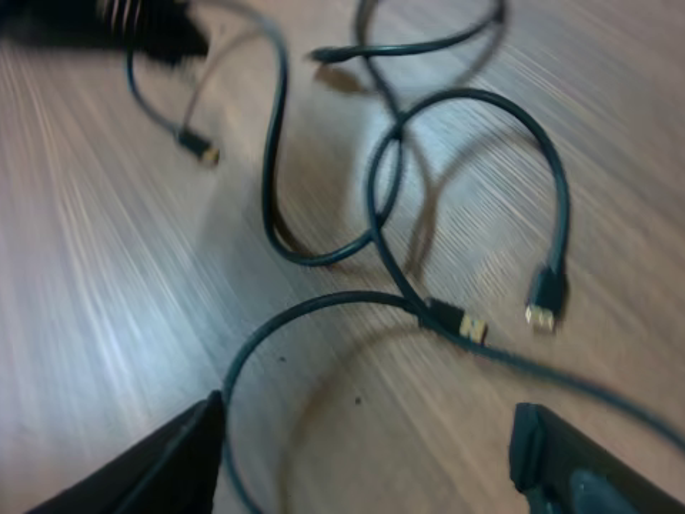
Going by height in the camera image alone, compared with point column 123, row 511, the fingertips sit higher.
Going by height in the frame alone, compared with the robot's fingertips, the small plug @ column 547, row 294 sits higher.
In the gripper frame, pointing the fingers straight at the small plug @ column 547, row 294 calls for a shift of 8.1 centimetres to the right and 3.6 centimetres down.
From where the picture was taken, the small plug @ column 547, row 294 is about 21.8 centimetres away.
